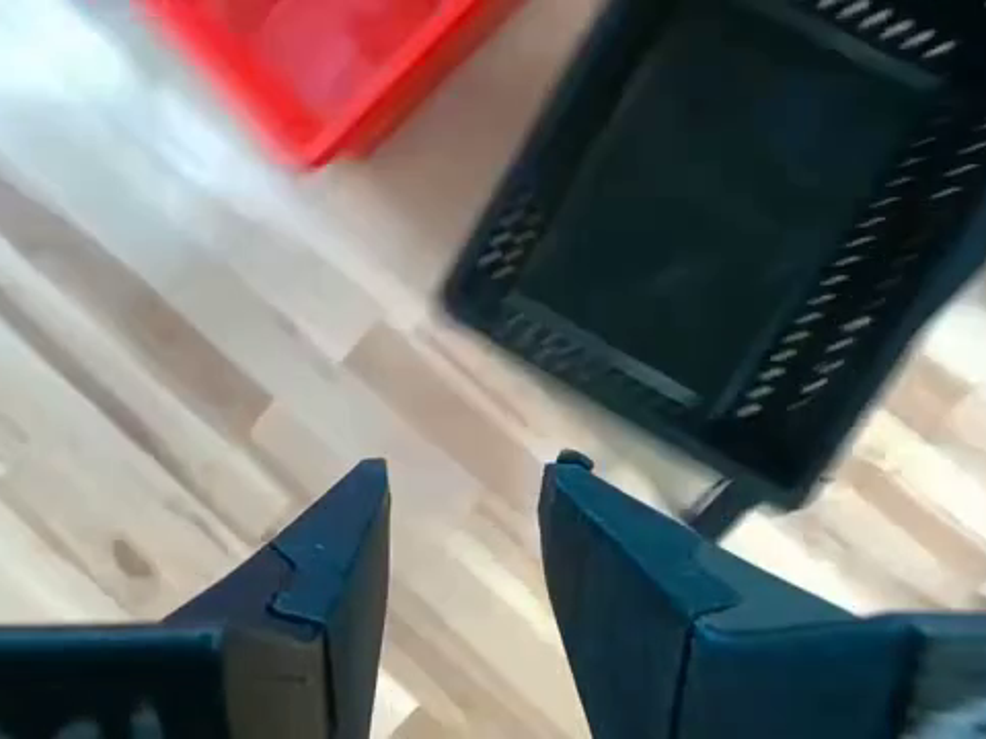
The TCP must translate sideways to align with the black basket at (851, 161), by 9 in to the right.
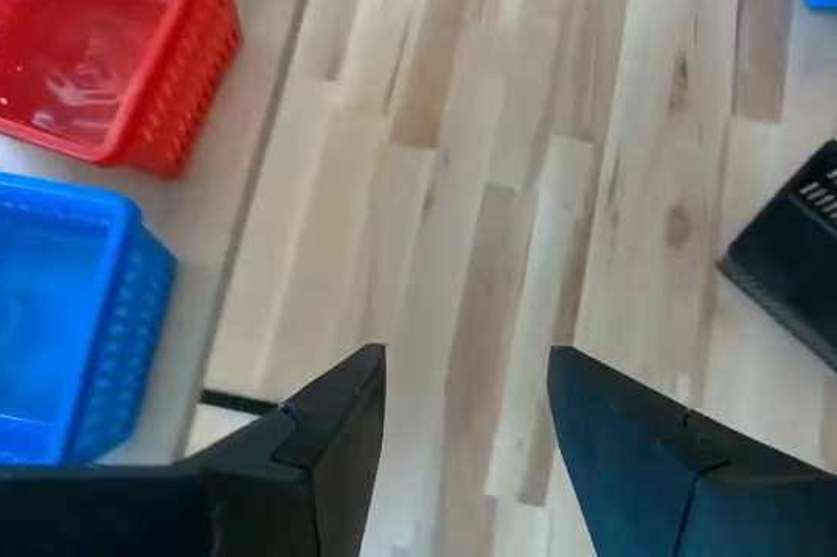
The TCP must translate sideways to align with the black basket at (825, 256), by 11 in to the right.
